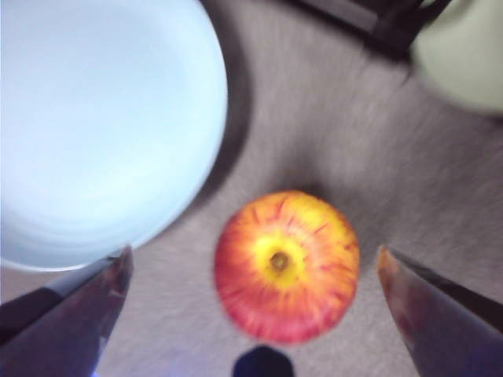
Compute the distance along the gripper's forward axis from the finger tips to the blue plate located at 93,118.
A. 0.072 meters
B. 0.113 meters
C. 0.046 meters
B.

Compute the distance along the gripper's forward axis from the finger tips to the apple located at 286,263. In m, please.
0.012 meters

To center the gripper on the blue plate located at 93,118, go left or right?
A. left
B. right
A.

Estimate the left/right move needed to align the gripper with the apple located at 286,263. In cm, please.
right: 1.2 centimeters

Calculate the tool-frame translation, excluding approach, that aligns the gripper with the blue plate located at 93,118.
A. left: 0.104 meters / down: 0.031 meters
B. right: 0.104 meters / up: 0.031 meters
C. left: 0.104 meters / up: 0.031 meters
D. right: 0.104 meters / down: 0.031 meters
C.

